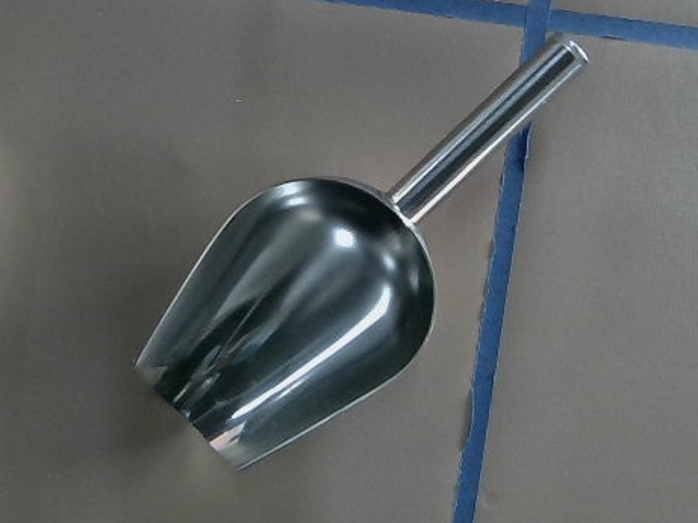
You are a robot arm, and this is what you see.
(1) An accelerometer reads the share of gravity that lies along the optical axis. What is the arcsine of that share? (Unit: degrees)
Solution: about 82°
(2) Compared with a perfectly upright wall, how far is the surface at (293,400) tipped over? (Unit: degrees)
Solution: about 81°
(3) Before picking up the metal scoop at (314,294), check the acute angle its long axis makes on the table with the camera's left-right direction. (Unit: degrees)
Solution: about 46°
